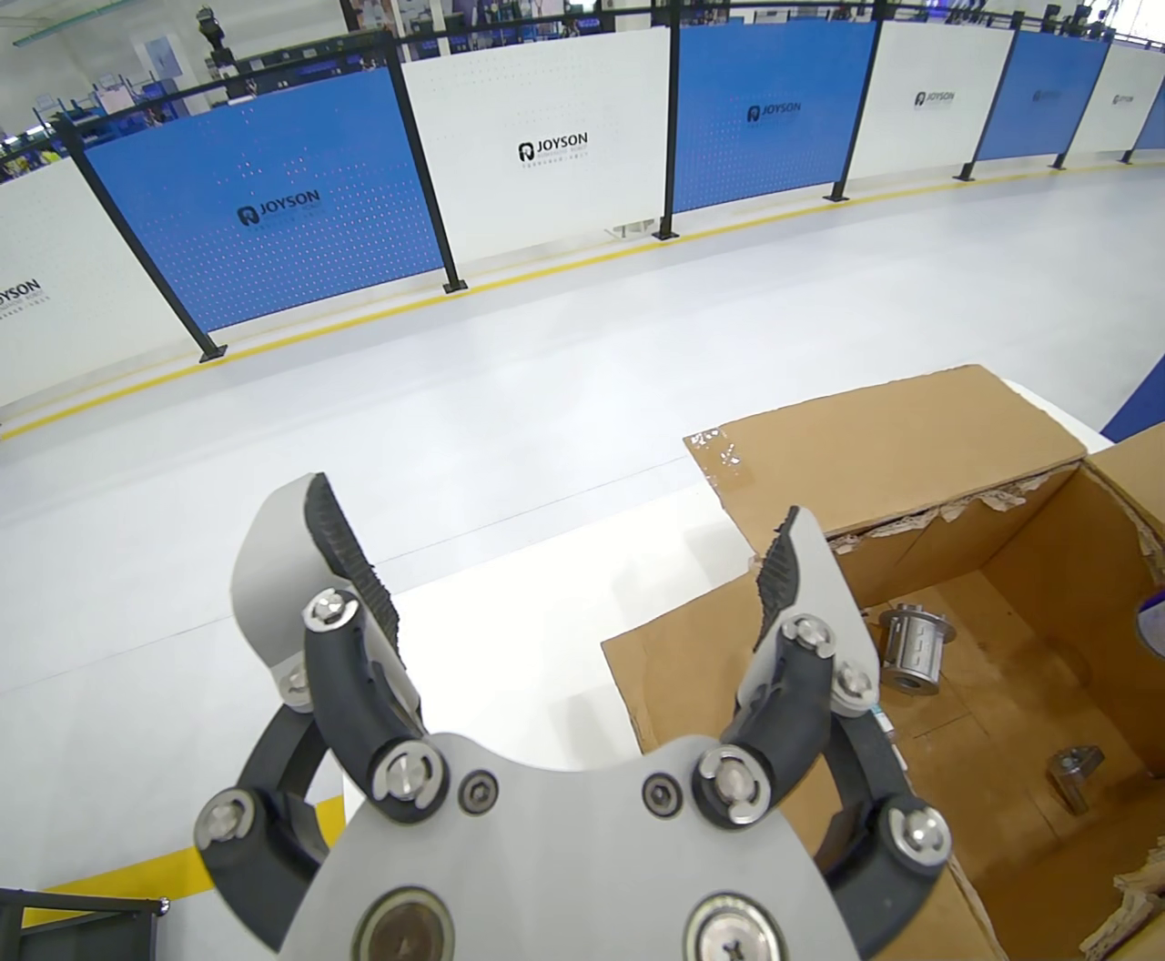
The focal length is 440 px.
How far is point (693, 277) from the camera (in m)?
2.444
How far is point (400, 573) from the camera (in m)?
1.340
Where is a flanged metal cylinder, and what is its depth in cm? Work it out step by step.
Pixel: (915, 650)
Edges: (917, 606), (917, 694)
Apparent span = 694 - 606 = 88 px
Real span ≈ 7.2 cm
Depth = focal length · real span / apparent span = 440 · 7.2 / 88 = 36.0 cm
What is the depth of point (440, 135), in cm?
214.1
